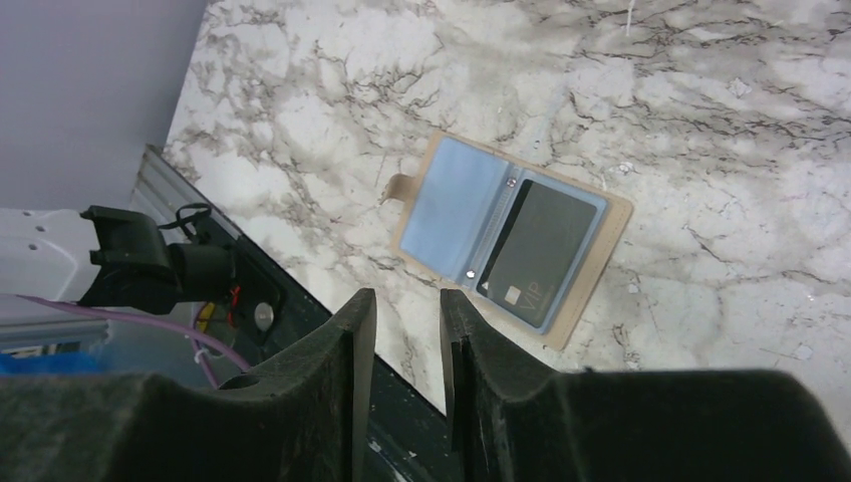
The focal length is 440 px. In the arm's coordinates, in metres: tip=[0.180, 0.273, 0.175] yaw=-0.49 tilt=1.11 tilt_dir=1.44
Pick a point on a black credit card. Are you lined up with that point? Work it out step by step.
Black credit card: pixel (551, 218)
Going straight down, the gripper lands at: (558, 296)
Error right in the image ≈ 0.000 m
Error up in the image ≈ 0.050 m
Image right, in the arm's axes = (cos(yaw), sin(yaw)) = (cos(-0.49), sin(-0.49)) = (0.882, -0.471)
Image up, in the arm's axes = (-sin(yaw), cos(yaw)) = (0.471, 0.882)
Move = error right · image right + error up · image up = 0.000 · (0.882, -0.471) + 0.050 · (0.471, 0.882) = (0.024, 0.044) m
New position = tip + move = (0.180, 0.273) + (0.024, 0.044) = (0.204, 0.317) m
Length of the move = √(0.024² + 0.044²) = 0.050 m
Lined up (within 0.02 m)? 0.050 ≥ 0.02, so no
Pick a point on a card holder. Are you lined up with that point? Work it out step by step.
Card holder: pixel (512, 230)
Going straight down, the gripper lands at: (558, 296)
Error right in the image ≈ -0.028 m
Error up in the image ≈ 0.044 m
Image right, in the arm's axes = (cos(yaw), sin(yaw)) = (cos(-0.49), sin(-0.49)) = (0.882, -0.471)
Image up, in the arm's axes = (-sin(yaw), cos(yaw)) = (0.471, 0.882)
Move = error right · image right + error up · image up = -0.028 · (0.882, -0.471) + 0.044 · (0.471, 0.882) = (-0.004, 0.052) m
New position = tip + move = (0.180, 0.273) + (-0.004, 0.052) = (0.176, 0.325) m
Length of the move = √((-0.004)² + 0.052²) = 0.052 m
Lined up (within 0.02 m)? 0.052 ≥ 0.02, so no
